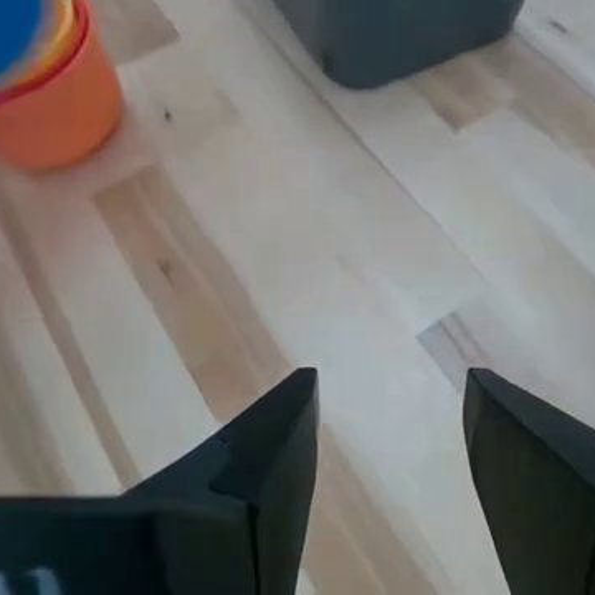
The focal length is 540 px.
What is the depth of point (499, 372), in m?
0.231
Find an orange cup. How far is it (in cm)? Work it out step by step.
Location: (50, 126)
Edges: (13, 164), (105, 53)
Size in pixels = sqrt((105 - 13)**2 + (164 - 53)**2) = 144 px
True size ~ 7.0 cm
Depth = focal length * true size / size in pixels = 540 * 7.0 / 144 = 26.2 cm
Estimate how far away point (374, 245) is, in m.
0.255
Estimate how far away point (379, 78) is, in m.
0.290
